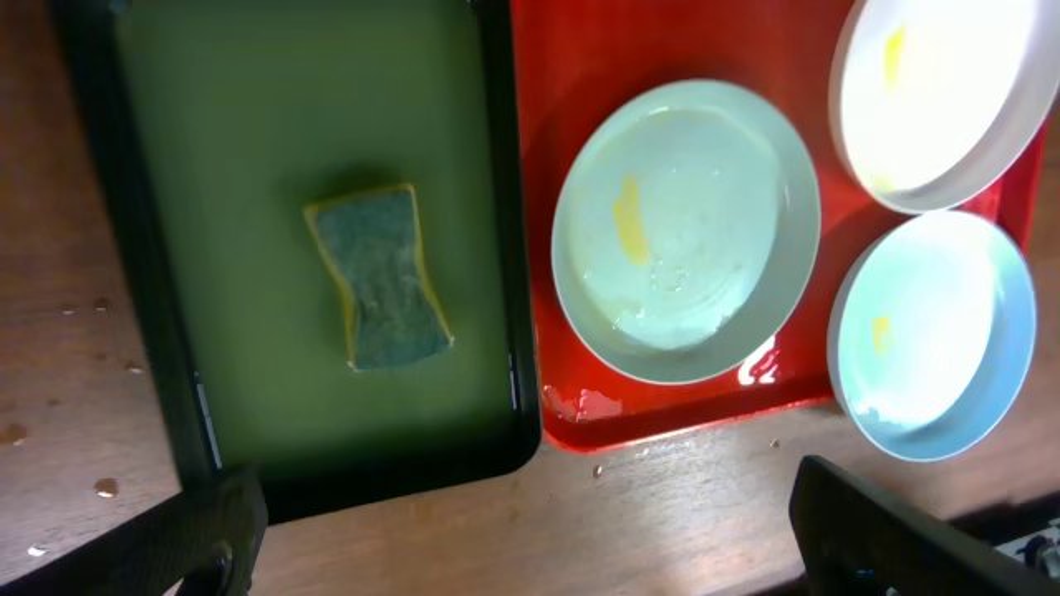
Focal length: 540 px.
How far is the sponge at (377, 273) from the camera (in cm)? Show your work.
Physical size ≈ 9.2 cm
Opposite edges: (357, 194), (402, 365)
Size in the image = √((402 - 357)² + (365 - 194)²) = 177 px
Distance = focal length · physical size / size in the image = 540 · 9.2 / 177 = 28.1 cm
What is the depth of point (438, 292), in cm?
31.2
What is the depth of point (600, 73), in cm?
31.1
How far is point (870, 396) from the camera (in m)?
0.406
